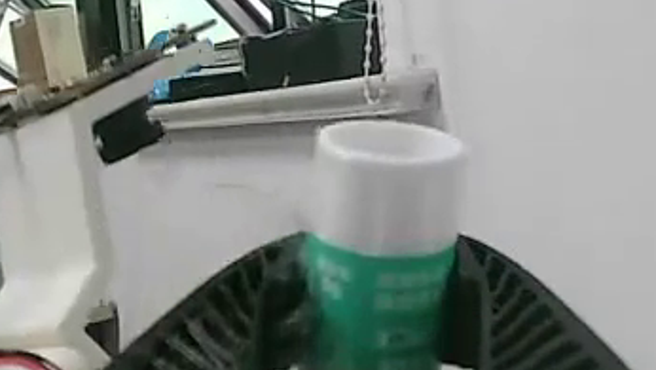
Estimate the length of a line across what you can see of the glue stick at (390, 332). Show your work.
True size ~ 1.8 cm
Edge pixels: (311, 326), (439, 336)
Size in pixels = sqrt((439 - 311)**2 + (336 - 326)**2) = 128 px
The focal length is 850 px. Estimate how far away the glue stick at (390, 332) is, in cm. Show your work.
Depth = focal length * true size / size in pixels = 850 * 1.8 / 128 = 12.0 cm
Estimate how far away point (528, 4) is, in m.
0.574
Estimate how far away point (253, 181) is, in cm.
87.4
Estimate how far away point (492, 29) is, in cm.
60.1
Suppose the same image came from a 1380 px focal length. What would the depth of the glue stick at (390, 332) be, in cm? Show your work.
Depth = focal length * true size / size in pixels = 1380 * 1.8 / 128 = 19.4 cm
